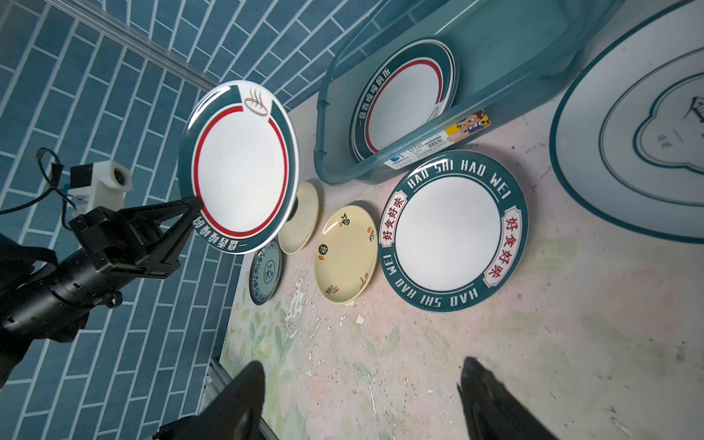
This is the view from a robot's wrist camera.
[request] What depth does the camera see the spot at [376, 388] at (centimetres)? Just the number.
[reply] 32.5
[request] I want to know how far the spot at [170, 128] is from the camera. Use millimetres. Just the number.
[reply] 674
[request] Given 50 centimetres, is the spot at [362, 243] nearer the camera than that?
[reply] Yep.
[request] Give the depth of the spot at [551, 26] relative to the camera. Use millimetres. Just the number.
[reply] 276
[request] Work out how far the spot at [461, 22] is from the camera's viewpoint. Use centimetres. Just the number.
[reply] 36.8
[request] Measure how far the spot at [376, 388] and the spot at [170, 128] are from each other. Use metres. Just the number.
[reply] 0.777
